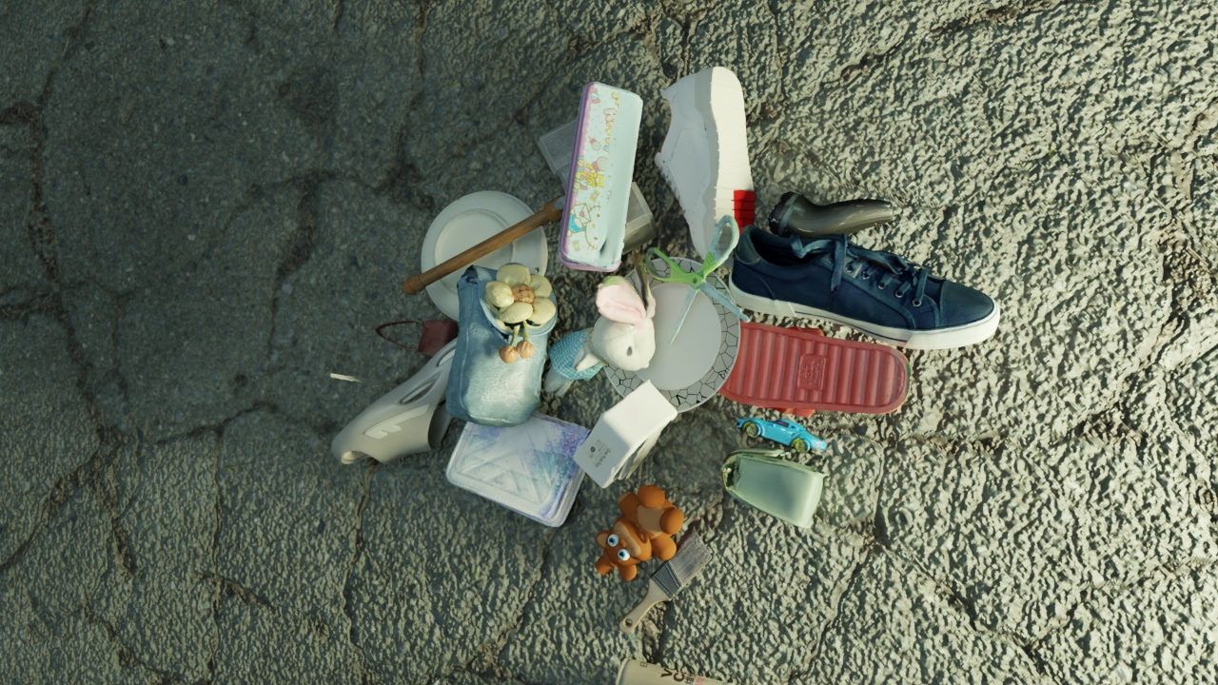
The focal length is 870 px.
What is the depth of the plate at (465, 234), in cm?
114.7
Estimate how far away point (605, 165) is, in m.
0.974
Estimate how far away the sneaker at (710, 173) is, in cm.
105.7
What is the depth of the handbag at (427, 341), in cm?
117.1
